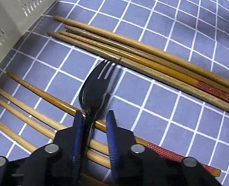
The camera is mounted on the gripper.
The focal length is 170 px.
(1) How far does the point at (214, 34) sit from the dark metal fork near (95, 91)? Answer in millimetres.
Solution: 157
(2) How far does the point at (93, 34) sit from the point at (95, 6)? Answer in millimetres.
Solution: 40
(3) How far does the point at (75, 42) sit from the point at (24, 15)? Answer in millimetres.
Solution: 61
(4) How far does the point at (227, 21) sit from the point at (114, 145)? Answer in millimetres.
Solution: 218
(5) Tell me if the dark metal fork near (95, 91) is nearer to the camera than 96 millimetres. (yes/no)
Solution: no
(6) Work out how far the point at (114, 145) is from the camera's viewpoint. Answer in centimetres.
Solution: 8.9
